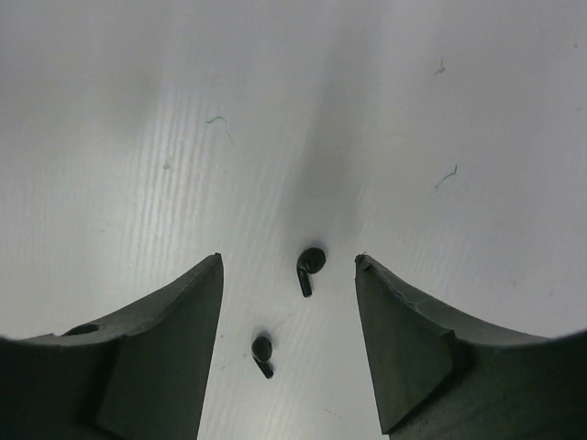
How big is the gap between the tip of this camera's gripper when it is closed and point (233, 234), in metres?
0.075

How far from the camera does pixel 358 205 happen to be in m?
0.211

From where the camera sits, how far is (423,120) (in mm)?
198

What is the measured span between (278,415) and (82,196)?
0.194 meters

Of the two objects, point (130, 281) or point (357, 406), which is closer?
point (130, 281)

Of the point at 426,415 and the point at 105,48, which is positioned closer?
the point at 426,415

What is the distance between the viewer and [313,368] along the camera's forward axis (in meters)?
0.241

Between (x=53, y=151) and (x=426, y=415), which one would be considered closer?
(x=426, y=415)

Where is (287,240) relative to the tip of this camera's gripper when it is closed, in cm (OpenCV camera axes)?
(-0.2, -0.5, 6.7)

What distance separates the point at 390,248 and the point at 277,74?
0.120m

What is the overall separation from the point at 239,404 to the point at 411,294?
7.73 inches

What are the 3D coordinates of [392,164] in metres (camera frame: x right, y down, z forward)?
(0.056, -0.032, 0.205)

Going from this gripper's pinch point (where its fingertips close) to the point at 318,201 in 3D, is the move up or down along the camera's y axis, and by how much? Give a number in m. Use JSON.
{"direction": "up", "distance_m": 0.029}

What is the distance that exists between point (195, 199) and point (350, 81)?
11.0 cm

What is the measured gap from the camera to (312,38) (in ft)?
0.613

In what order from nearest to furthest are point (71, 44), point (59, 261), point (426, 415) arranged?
1. point (426, 415)
2. point (71, 44)
3. point (59, 261)

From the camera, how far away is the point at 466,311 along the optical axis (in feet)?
0.754

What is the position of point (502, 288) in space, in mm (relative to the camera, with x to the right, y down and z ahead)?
(133, 43, 225)

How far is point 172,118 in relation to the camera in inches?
7.78

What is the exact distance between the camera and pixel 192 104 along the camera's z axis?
19.6cm

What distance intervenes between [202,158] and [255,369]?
0.144m

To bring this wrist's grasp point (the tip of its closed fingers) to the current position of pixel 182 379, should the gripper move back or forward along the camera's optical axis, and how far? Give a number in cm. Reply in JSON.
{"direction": "back", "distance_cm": 5.6}

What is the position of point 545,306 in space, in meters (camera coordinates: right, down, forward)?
(0.163, 0.055, 0.229)

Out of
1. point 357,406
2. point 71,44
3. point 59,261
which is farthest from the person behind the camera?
point 357,406

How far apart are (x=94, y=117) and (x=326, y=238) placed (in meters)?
0.148

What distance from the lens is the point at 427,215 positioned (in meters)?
0.213

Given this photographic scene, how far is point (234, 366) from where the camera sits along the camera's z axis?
24.0 cm
